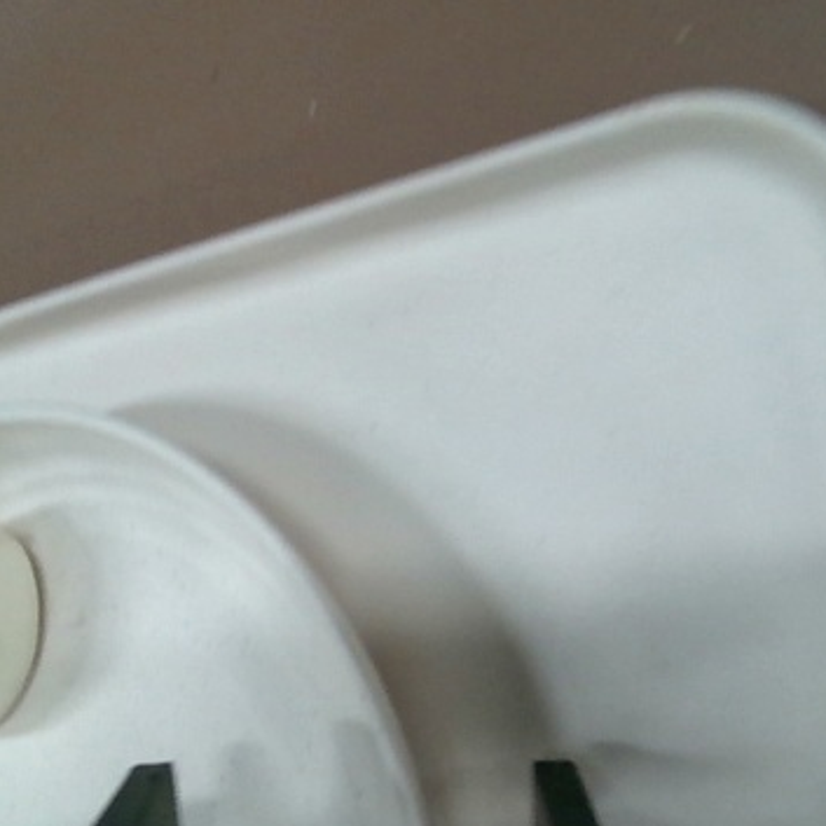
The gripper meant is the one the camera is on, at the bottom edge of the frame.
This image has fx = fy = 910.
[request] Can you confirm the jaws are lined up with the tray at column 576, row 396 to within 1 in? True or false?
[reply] false
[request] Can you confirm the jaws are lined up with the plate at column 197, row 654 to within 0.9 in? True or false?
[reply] false
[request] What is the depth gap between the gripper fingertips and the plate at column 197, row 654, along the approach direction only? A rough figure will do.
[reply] 3 cm or so.
